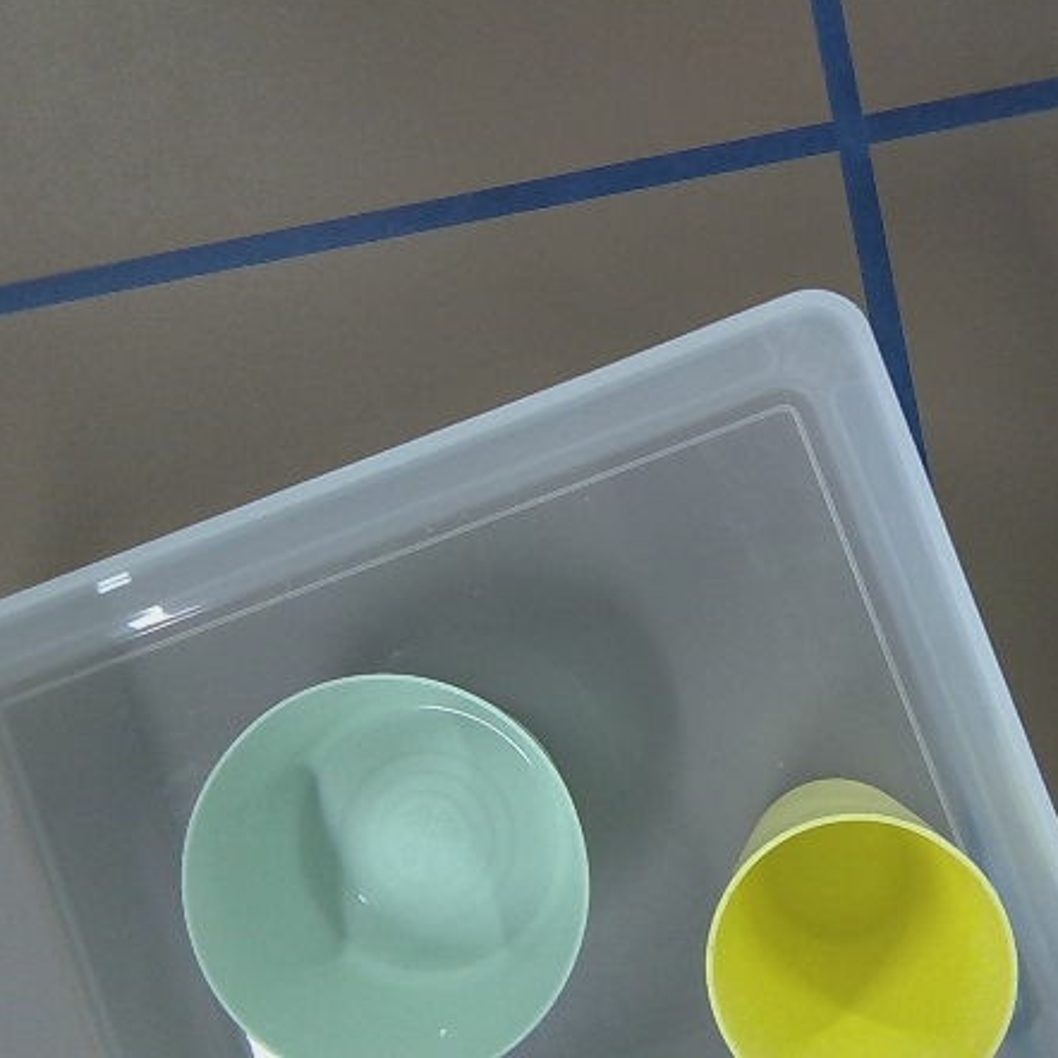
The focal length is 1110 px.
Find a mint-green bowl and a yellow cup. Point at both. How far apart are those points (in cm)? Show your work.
Mint-green bowl: pixel (388, 860), depth ≈ 36.2 cm
Yellow cup: pixel (860, 946), depth ≈ 34.1 cm
Offset across the image ≈ 15.1 cm
Depth offset = 36.2 − 34.1 = 2.1 cm
Distance = √(offset across the image² + depth offset²) = √(15.1² + 2.1²) = 15.2 cm
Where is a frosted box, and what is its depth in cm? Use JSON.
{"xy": [642, 532], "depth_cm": 36.6}
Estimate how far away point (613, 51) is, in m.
0.372
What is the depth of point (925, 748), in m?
0.359
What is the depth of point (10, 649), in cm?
37.0
